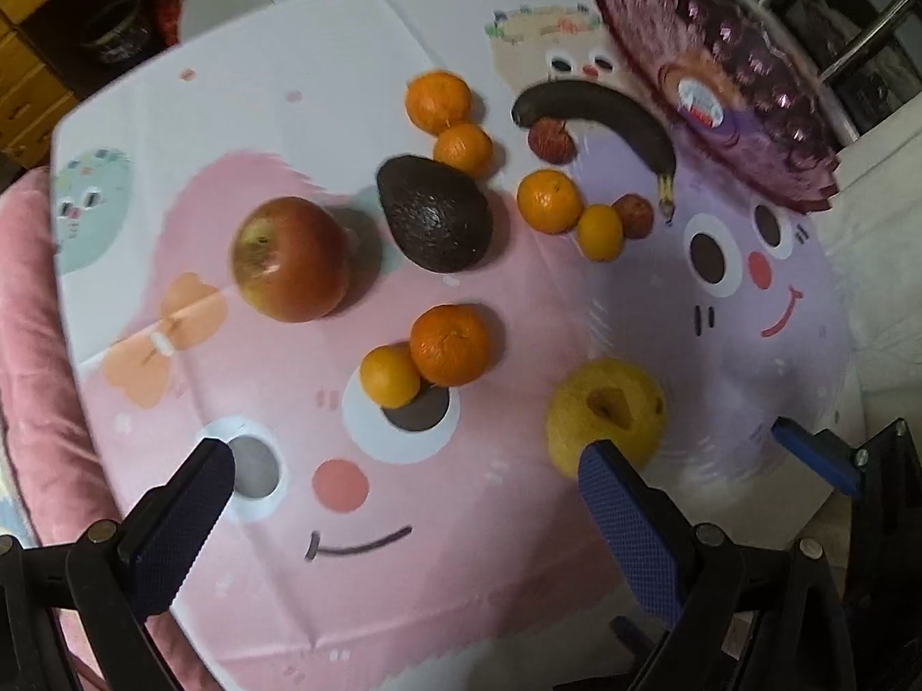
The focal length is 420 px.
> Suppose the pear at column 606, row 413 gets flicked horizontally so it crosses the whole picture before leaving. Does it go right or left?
left
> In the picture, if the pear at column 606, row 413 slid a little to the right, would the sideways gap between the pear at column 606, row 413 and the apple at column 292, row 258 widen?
yes
